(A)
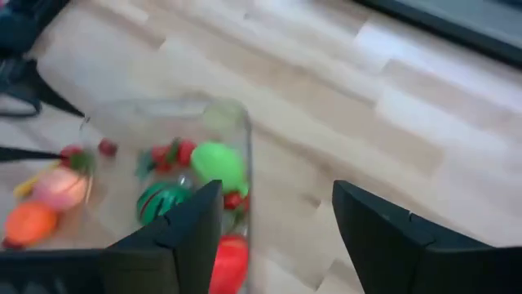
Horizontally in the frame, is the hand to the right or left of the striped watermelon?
Right.
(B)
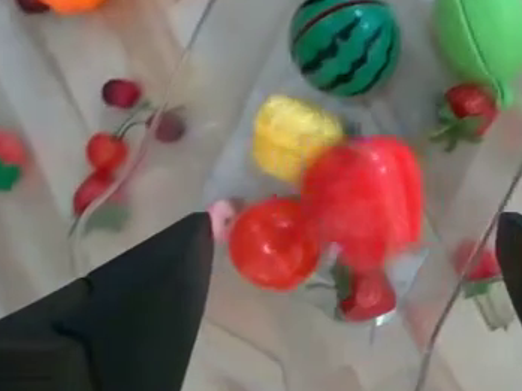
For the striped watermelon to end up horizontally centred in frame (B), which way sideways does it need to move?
Left.
